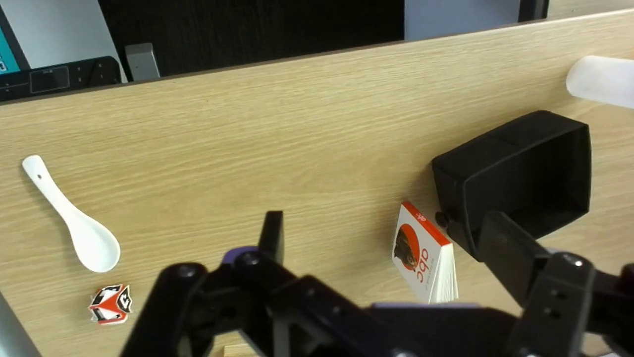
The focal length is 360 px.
Operator: Who is nearer to the camera, the spot at [174, 159] or the spot at [453, 133]? Answer in a sentence.
Robot: Of the spot at [174, 159] and the spot at [453, 133], nearest the camera position is the spot at [174, 159].
Operator: does the spot at [70, 312] exceed 200 mm in distance from the camera
Robot: yes
Operator: What's the camera's distance to the spot at [190, 75]? Answer in a sentence.
Robot: The distance from the camera to the spot at [190, 75] is 375 mm.
Operator: Which would the camera see as farther away: the spot at [29, 24] or the spot at [542, 330]? Answer in a sentence.
Robot: Of the pair the spot at [29, 24] and the spot at [542, 330], the one farther out is the spot at [29, 24].
Operator: Find the depth of the spot at [126, 330]. Answer in a sentence.
Robot: The distance from the camera to the spot at [126, 330] is 475 mm.
Operator: For the log: distance between the spot at [190, 75] and the spot at [453, 133]? Answer in a sentence.
Robot: Between the spot at [190, 75] and the spot at [453, 133], the distance is 322 mm.
